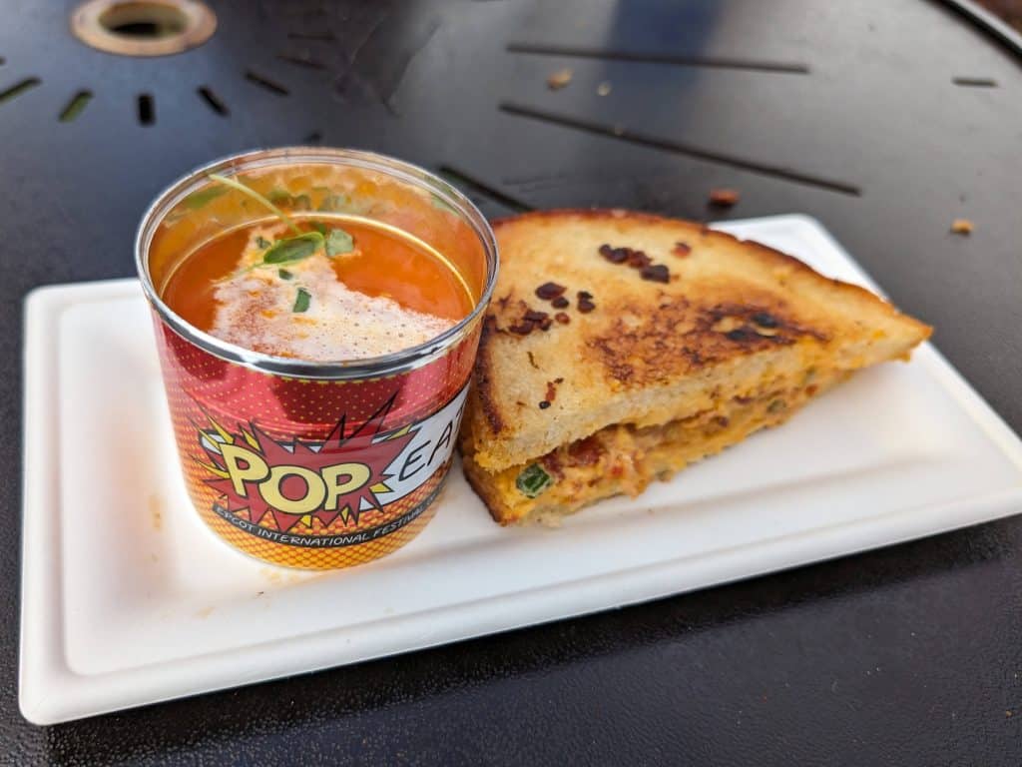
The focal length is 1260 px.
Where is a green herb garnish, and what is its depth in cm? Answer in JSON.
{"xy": [256, 199], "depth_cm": 25.8}
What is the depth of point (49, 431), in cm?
27.1
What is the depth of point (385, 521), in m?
0.253
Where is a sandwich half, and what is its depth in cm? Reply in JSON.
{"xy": [648, 354], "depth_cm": 29.4}
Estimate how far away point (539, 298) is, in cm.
30.6
